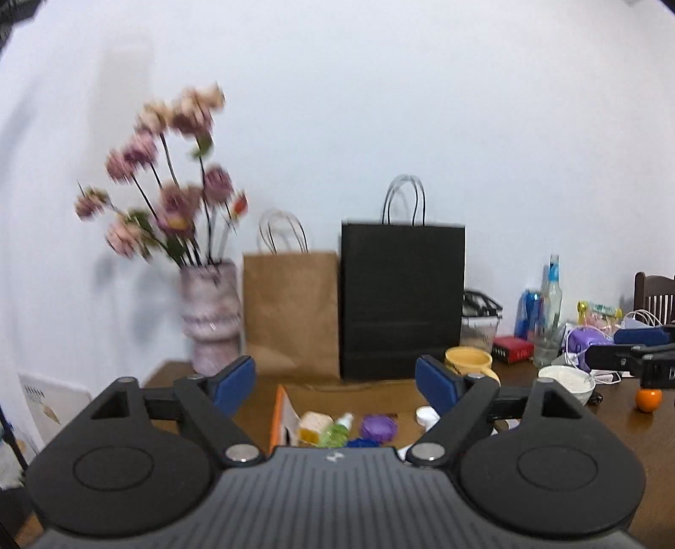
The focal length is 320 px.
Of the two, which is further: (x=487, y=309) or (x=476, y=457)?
(x=487, y=309)

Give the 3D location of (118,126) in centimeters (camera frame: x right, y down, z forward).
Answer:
(-57.9, -39.7, 62.6)

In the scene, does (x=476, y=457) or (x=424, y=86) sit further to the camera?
(x=424, y=86)

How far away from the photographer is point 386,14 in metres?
0.640

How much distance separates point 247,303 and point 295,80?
53.8 cm

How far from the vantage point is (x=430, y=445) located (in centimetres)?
6.2

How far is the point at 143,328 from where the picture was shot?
709mm

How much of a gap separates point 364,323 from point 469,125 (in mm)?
565

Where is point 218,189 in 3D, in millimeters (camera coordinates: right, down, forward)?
(-202, -144, 498)

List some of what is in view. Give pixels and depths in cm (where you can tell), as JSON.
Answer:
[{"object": "blue lid", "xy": [363, 443]}, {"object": "open cardboard box", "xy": [296, 394], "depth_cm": 47.7}, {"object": "green spray bottle", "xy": [338, 430], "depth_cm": 42.2}, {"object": "pale yellow container", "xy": [315, 426], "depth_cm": 42.1}, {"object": "purple round lid", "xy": [378, 426], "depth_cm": 43.9}, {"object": "flowers", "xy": [168, 181]}]

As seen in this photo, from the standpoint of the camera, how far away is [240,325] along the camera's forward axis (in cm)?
65.4

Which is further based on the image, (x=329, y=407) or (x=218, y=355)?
(x=218, y=355)

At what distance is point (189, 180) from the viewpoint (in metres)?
0.669

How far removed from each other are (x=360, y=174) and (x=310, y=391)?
47.8 cm

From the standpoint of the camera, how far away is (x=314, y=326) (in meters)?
0.660

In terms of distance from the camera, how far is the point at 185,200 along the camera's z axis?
0.479 m

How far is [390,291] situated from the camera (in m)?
0.631

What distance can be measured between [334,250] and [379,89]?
41.2cm
